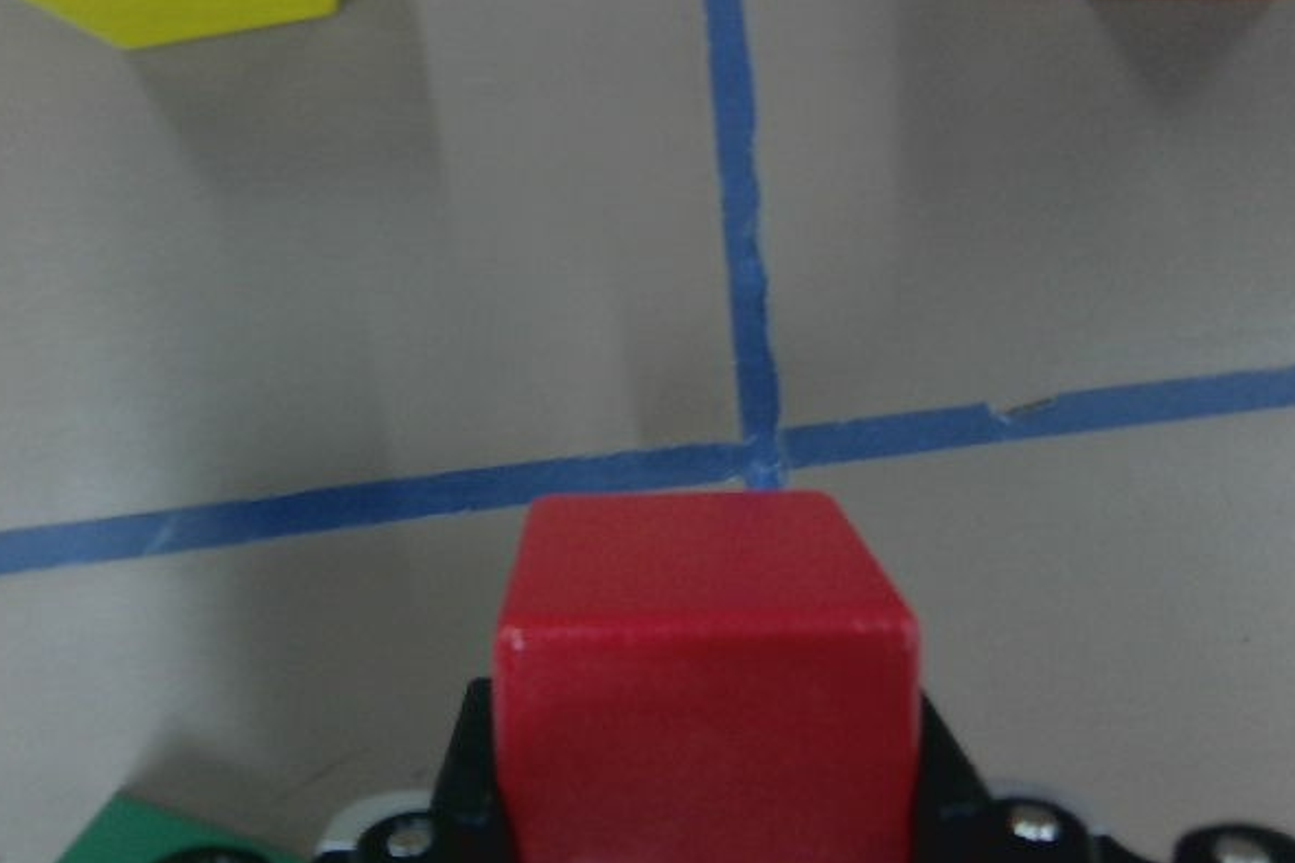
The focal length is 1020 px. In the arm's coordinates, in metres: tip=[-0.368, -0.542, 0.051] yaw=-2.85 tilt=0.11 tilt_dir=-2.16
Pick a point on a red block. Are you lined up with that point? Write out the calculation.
Red block: pixel (706, 656)
Where the gripper would land: (687, 729)
Offset right in the image: about -0.003 m
Offset up in the image: about 0.024 m
Image right, in the arm's axes = (cos(yaw), sin(yaw)) = (cos(-2.85), sin(-2.85)) = (-0.958, -0.287)
Image up, in the arm's axes = (-sin(yaw), cos(yaw)) = (0.287, -0.958)
Move = offset right * image right + offset up * image up = -0.003 * (-0.958, -0.287) + 0.024 * (0.287, -0.958) = (0.010, -0.022) m
Goal = tip + move = (-0.368, -0.542) + (0.010, -0.022) = (-0.358, -0.564) m
Distance to move = sqrt(0.010^2 + (-0.022)^2) = 0.024 m
Lined up (within 0.02 m)? 0.024 >= 0.02, so no
